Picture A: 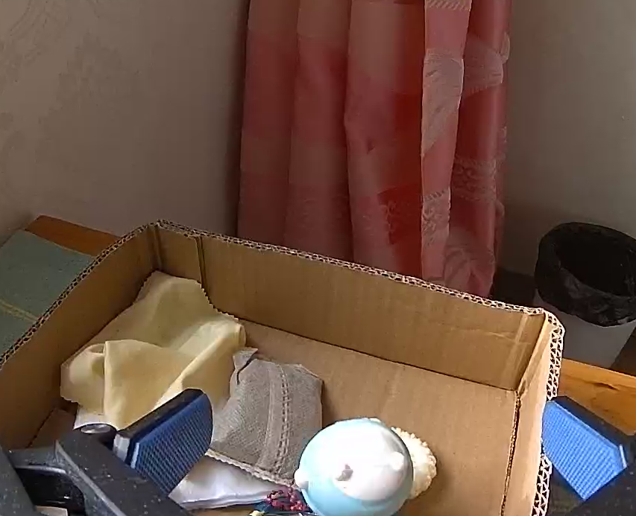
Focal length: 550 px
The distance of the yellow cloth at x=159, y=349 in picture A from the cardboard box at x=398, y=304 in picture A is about 0.132 m.
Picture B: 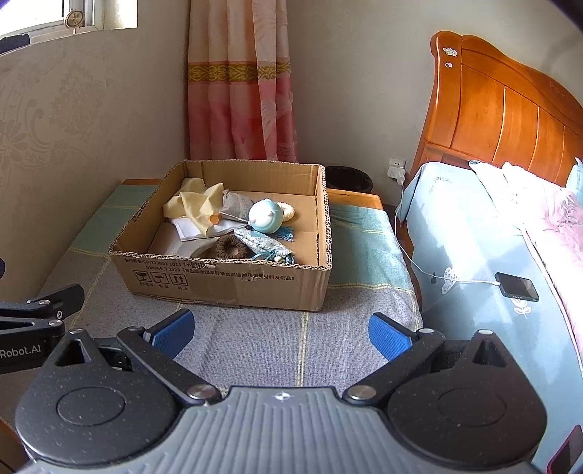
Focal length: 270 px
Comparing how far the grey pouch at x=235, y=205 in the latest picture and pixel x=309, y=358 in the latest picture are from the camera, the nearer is pixel x=309, y=358 in the latest picture.
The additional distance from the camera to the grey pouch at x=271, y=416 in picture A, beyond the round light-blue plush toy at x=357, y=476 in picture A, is 0.034 m.
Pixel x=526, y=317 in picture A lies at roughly 0.278 m from the camera.
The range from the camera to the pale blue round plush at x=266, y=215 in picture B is 0.362 m.
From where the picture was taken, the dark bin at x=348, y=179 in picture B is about 1.243 m away.
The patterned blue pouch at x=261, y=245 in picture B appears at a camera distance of 0.330 m.
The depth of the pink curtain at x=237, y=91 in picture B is 0.727 m.
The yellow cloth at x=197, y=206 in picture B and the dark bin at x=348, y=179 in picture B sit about 1.003 m from each other.
